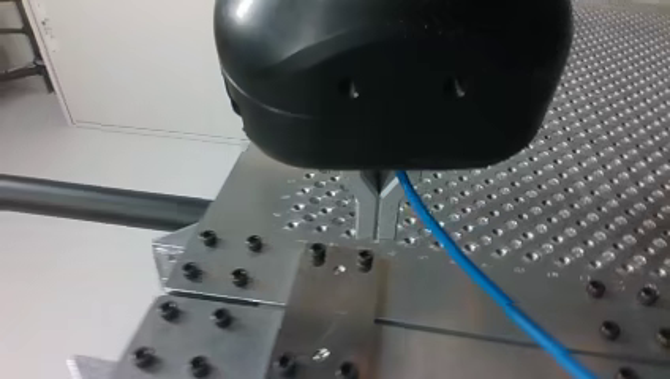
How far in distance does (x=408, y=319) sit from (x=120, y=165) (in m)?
1.44

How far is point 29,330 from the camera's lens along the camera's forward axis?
1.02m

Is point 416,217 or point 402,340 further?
point 416,217

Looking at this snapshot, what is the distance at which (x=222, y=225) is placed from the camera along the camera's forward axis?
0.33m

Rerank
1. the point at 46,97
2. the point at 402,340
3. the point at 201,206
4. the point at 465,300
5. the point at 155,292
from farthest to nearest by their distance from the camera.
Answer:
the point at 46,97
the point at 155,292
the point at 201,206
the point at 465,300
the point at 402,340

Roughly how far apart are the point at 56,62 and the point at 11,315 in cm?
86.0

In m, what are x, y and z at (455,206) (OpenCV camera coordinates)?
(0.085, 0.001, 0.352)

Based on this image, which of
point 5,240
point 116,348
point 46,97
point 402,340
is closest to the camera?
point 402,340

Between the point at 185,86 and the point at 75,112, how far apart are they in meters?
0.43

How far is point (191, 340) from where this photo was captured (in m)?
0.25

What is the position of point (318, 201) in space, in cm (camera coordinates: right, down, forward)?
(-1.6, -0.2, 35.3)

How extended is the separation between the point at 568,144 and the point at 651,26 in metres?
0.42

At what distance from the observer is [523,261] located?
0.31 m

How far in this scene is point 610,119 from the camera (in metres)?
0.47

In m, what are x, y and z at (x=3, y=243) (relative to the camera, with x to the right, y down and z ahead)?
(-0.858, 0.101, 1.226)

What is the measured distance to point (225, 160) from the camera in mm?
1545

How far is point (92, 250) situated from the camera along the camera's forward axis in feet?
4.01

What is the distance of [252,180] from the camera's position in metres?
0.37

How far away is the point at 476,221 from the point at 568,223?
2.59 inches

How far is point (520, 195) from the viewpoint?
367 mm

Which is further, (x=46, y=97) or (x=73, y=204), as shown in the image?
(x=46, y=97)

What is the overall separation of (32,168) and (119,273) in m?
0.58

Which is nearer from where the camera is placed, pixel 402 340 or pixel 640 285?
pixel 402 340
